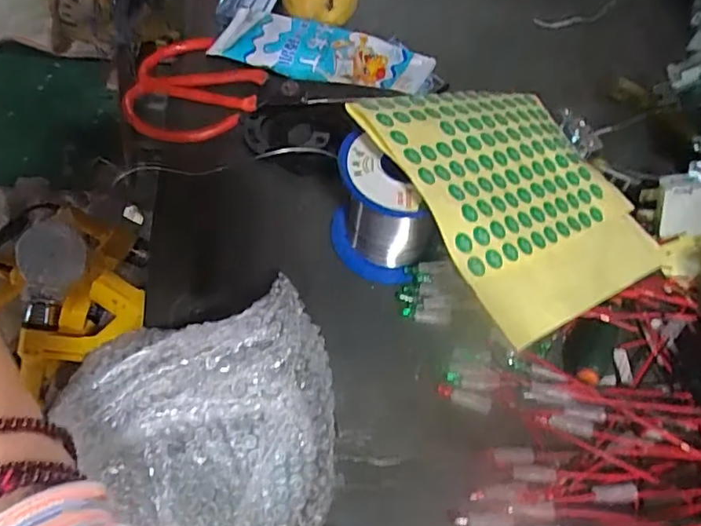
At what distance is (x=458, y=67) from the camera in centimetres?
46.0

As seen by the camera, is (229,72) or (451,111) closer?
(451,111)

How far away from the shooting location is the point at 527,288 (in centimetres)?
26.5

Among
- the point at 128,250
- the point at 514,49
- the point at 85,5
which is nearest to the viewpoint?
the point at 514,49

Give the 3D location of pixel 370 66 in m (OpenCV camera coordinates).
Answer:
(0.014, -0.140, 0.399)

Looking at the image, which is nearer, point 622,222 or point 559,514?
point 559,514

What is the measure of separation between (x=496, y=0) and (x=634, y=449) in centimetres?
40.7

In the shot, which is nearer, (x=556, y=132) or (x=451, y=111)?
(x=451, y=111)

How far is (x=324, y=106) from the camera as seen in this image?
37.7cm

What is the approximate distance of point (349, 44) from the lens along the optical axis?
0.392 meters

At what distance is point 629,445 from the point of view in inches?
10.60

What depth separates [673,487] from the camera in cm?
26.2

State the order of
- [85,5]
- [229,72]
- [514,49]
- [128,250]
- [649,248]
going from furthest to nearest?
[128,250] → [85,5] → [514,49] → [229,72] → [649,248]

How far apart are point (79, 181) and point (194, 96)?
3.487 ft

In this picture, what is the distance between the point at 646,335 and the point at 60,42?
1109 millimetres

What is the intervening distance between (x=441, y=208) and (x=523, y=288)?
5.5 cm

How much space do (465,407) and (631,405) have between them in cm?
8.1

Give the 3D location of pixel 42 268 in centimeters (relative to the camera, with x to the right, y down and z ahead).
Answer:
(-56.6, 1.1, 98.8)

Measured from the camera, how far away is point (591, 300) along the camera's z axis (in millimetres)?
282

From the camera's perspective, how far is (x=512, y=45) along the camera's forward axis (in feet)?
1.585

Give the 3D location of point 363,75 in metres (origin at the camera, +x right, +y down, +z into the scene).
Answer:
(0.008, -0.130, 0.391)

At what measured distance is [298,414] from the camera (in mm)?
241

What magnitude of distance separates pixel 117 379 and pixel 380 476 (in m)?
0.127
